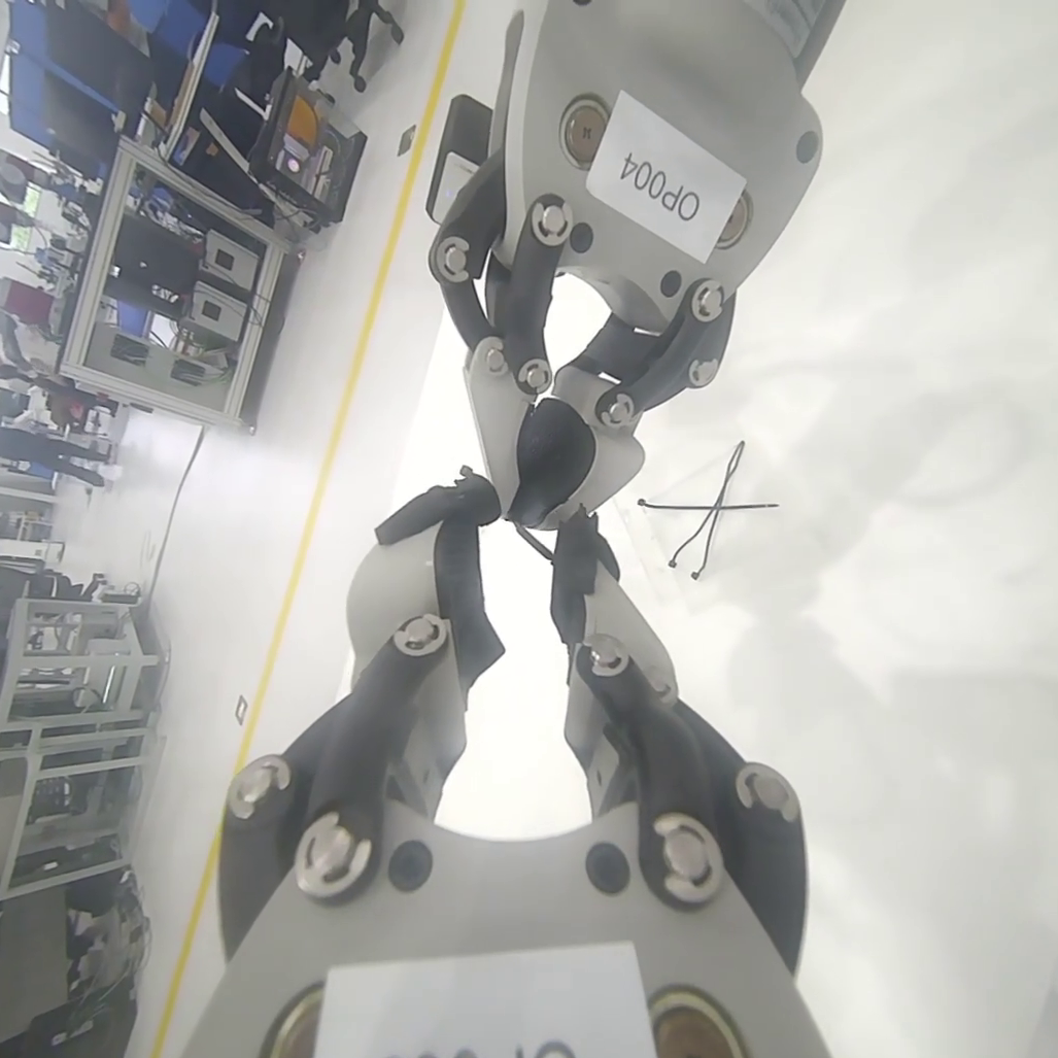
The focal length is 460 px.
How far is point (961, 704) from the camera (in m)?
0.224
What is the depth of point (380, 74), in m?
2.523
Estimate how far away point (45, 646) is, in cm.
330.1
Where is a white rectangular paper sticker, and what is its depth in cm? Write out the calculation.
Pixel: (666, 188)
Opposite edges: (602, 139), (728, 220)
Apparent size = √((728 − 602)² + (220 − 139)²) = 150 px
Physical size ≈ 3.5 cm
Distance from the camera = focal length × physical size / apparent size = 460 × 3.5 / 150 = 10.7 cm
